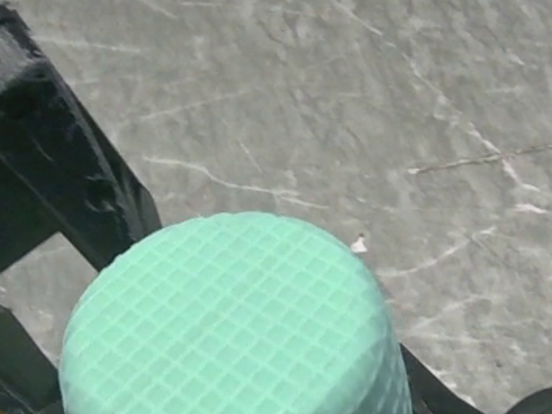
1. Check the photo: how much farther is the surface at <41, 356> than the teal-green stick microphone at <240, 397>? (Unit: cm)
14.3 centimeters
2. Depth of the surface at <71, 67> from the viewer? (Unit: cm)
52.1 centimeters
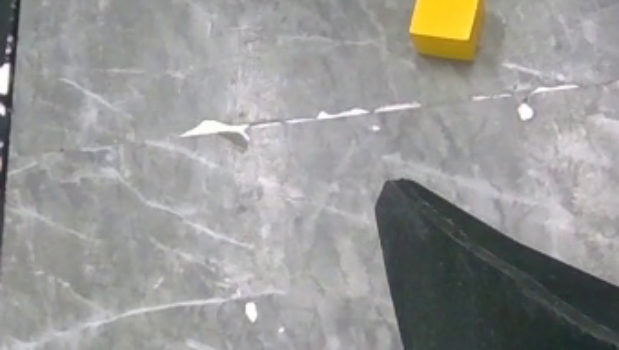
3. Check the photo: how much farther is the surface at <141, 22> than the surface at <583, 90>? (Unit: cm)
6.1 centimeters
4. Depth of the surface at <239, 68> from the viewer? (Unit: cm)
38.1 centimeters
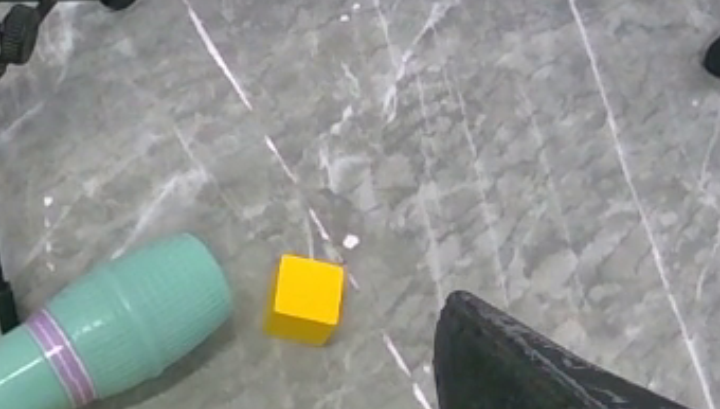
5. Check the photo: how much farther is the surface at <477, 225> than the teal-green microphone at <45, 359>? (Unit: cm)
11.9 centimeters
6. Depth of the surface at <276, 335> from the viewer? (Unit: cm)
36.3 centimeters
